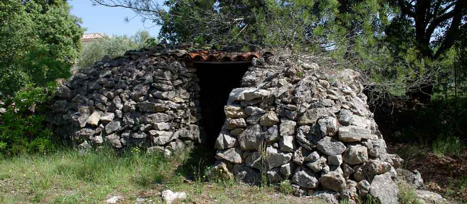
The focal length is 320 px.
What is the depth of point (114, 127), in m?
5.867
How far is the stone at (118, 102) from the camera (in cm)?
599.6
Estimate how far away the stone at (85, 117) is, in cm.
595.7
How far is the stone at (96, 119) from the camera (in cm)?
589.5
